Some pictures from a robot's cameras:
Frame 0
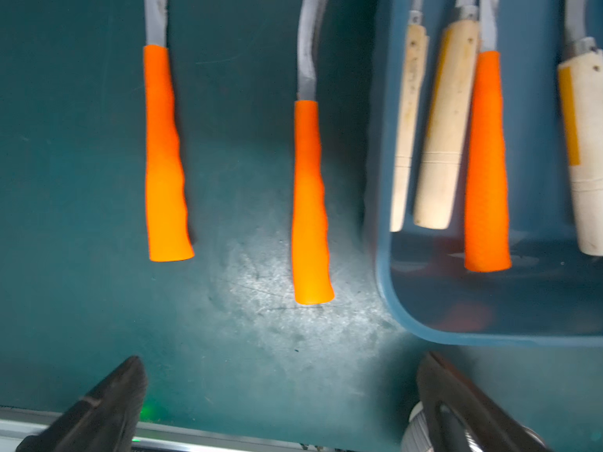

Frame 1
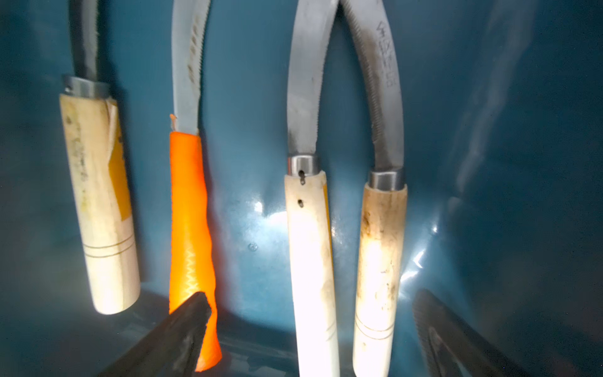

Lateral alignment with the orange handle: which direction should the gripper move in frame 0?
left
